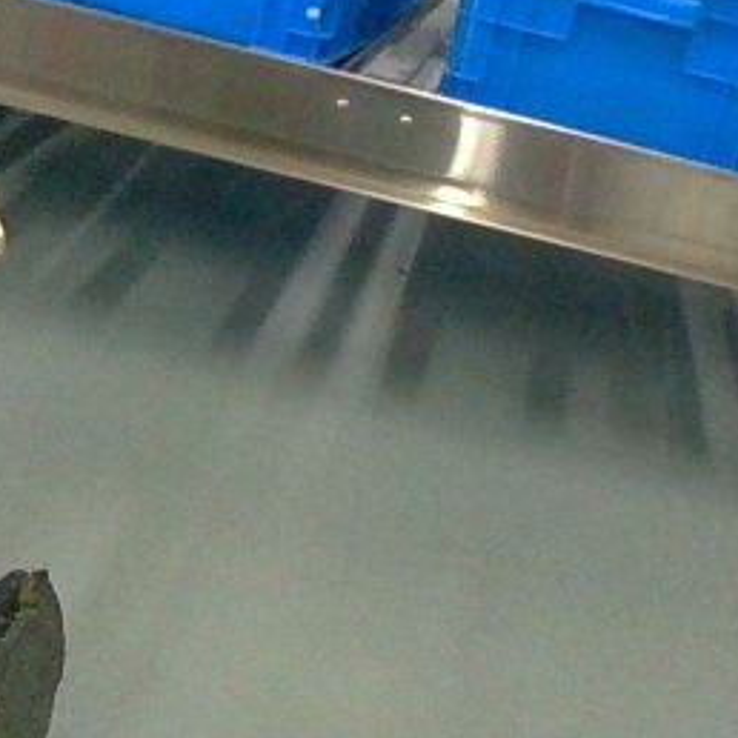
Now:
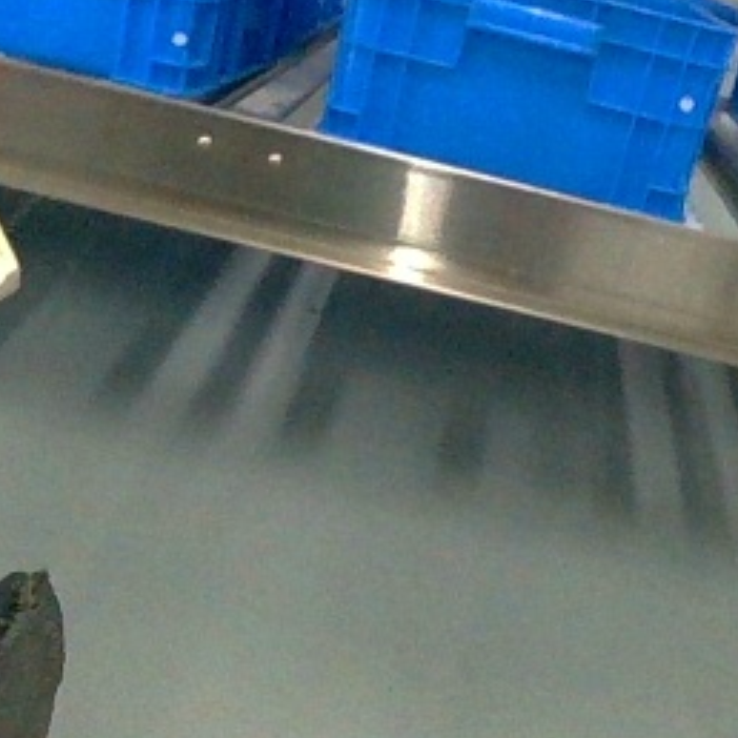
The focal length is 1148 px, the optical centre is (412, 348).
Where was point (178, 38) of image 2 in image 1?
[312, 12]
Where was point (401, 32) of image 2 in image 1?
[518, 7]
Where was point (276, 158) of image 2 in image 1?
[405, 119]
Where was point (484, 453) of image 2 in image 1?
[568, 400]
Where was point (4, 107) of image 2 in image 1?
[163, 71]
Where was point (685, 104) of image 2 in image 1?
out of view
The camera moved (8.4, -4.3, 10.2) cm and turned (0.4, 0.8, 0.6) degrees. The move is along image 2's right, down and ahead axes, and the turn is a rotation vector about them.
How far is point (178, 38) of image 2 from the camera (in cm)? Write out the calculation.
In image 1: (312, 12)
Lens distortion: small
Corrected for the turn = (312, 12) rotated by (-0.4, -0.8, -0.6) degrees = (293, 21)
Shift in x = 293 - 178 = 115 px
Pixels from centre = 293 - 412 = -119 px
Depth = (focal length × move right - pixels from centre × move ahead) / shift = (1148 × 8.4 - (-119) × 10.2) / 115 = (9643.2 - (-1213.8)) / 115 = 10857 / 115 = 94.4 cm
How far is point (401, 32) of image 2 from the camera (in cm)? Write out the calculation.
In image 1: (518, 7)
Lens distortion: small
Corrected for the turn = (518, 7) rotated by (-0.4, -0.8, -0.6) degrees = (498, 15)
Shift in x = 498 - 401 = 97 px
Pixels from centre = 498 - 412 = 86 px
Depth = (focal length × move right - pixels from centre × move ahead) / shift = (1148 × 8.4 - 86 × 10.2) / 97 = (9643.2 - 877.2) / 97 = 8766 / 97 = 90.4 cm
